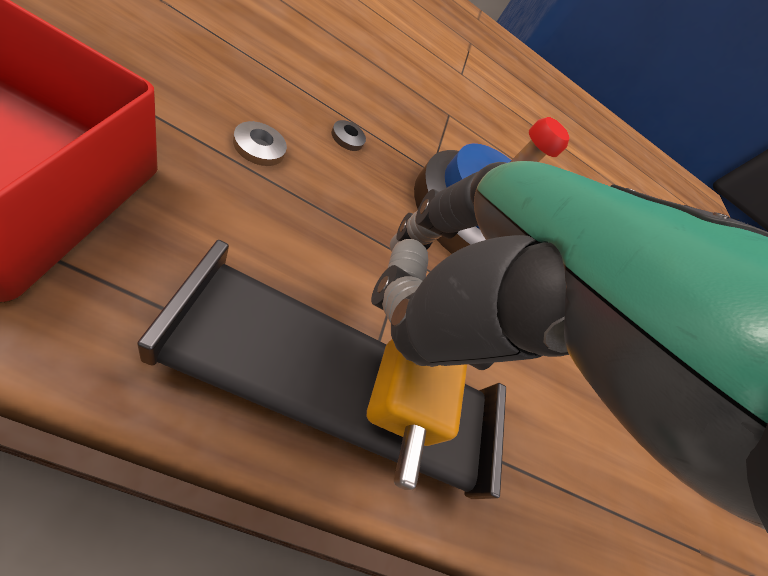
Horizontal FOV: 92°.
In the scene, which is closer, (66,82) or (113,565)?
(66,82)

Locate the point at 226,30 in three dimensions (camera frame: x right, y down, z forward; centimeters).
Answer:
(-16.3, -26.7, 38.1)

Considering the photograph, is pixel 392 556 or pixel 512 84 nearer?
pixel 392 556

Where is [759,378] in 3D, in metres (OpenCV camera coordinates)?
(0.055, 0.013, 0.054)

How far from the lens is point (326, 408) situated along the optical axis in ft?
0.707

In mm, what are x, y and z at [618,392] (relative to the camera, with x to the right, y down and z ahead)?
(46, 21, 72)

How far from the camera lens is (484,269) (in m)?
0.100

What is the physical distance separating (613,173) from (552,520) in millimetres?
647

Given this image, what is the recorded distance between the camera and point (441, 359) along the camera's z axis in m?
0.129

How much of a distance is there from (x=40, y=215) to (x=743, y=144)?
156.8 centimetres

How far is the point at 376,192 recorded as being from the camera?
0.367m

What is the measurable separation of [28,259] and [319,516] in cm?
20.8

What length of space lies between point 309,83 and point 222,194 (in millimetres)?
196

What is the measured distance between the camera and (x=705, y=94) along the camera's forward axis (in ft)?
3.322

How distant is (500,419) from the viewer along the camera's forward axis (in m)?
0.250

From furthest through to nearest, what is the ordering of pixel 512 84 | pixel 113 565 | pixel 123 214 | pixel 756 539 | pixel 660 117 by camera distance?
pixel 660 117, pixel 113 565, pixel 512 84, pixel 756 539, pixel 123 214

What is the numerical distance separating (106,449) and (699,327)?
246mm

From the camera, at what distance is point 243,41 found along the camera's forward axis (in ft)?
1.263

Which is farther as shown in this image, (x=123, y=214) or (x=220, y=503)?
(x=123, y=214)

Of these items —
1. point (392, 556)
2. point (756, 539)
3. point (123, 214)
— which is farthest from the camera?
point (756, 539)

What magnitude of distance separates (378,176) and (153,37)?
0.770ft

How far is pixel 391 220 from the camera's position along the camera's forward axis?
1.173ft

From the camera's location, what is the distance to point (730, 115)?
1.035 m
